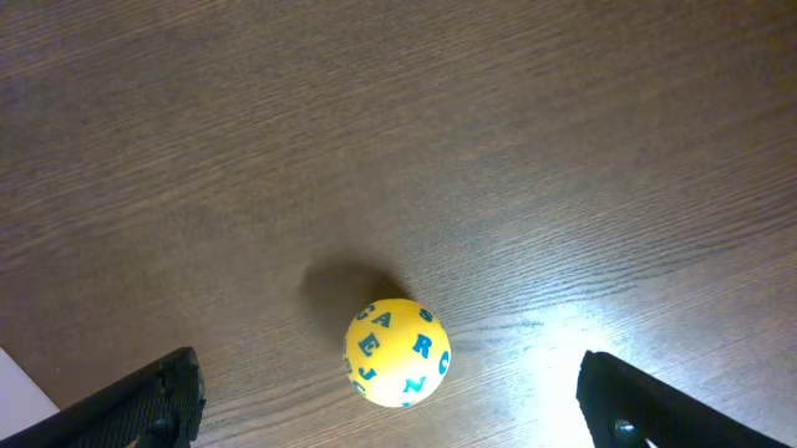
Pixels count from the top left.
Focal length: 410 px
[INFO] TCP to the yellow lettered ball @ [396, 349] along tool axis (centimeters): 10.5
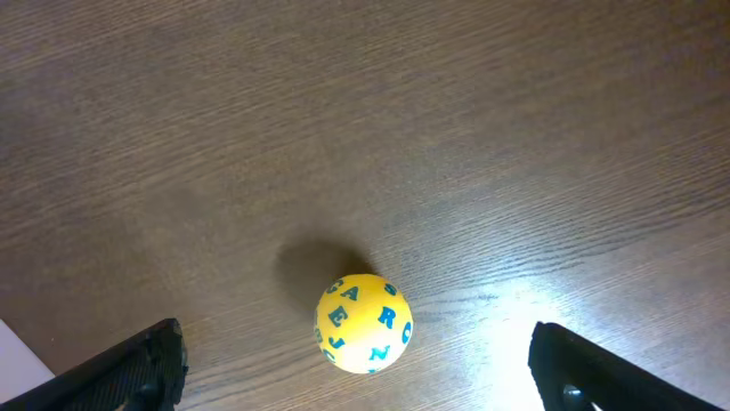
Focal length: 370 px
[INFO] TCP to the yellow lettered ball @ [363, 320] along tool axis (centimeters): 10.6
